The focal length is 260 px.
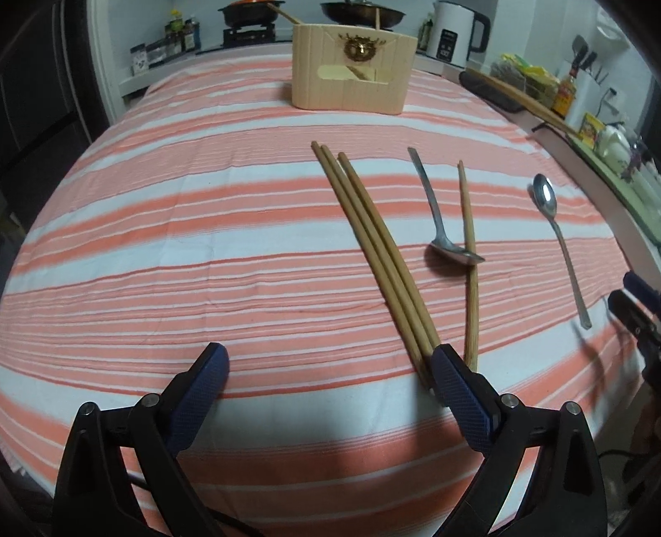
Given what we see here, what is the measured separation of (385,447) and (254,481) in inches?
2.46

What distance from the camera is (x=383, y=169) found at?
0.724ft

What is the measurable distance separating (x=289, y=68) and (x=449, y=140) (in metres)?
0.441

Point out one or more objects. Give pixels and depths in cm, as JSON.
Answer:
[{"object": "small metal spoon", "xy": [435, 215], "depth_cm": 18.9}, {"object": "single chopstick", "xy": [469, 231], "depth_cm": 18.0}]

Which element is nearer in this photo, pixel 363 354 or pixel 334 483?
pixel 334 483

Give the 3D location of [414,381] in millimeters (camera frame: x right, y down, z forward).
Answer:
(43, 57, 116)

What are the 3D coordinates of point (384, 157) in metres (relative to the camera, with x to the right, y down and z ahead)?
(0.054, -0.110, 0.234)

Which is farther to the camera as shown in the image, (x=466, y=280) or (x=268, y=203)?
(x=268, y=203)

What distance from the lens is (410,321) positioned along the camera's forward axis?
0.135 m

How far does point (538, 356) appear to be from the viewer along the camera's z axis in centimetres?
12.3

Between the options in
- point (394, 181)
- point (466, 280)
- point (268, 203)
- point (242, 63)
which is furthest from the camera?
point (242, 63)

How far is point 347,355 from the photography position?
0.123 meters

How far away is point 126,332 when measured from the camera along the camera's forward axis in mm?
117

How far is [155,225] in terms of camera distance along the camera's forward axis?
16.7 centimetres

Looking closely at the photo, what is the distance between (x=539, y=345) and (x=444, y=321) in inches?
3.18

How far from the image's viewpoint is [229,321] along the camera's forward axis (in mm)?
129

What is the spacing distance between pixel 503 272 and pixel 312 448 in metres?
0.172

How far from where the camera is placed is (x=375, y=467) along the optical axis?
9.0 cm
